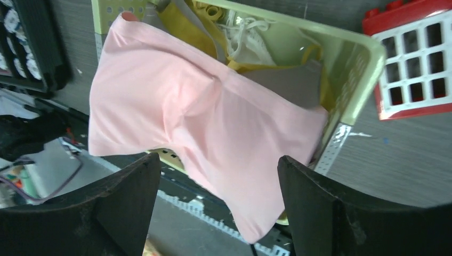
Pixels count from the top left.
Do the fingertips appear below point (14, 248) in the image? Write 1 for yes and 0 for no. 0.
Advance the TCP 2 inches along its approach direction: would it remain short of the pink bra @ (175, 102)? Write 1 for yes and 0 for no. 1
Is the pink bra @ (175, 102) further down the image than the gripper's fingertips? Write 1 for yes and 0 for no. 0.
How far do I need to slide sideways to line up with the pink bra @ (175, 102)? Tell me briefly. About 1.9 inches to the left.
